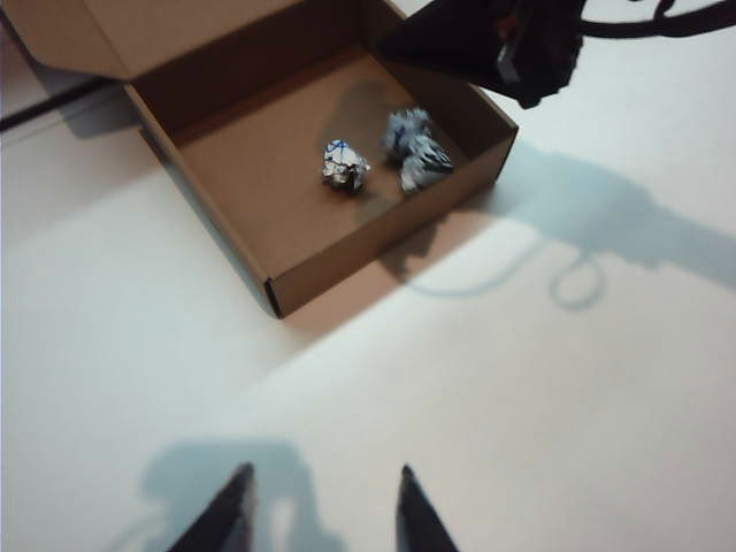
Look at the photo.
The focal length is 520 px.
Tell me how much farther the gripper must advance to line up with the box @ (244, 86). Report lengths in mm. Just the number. 385
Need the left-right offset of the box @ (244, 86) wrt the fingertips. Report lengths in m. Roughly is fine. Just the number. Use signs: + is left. 0.10
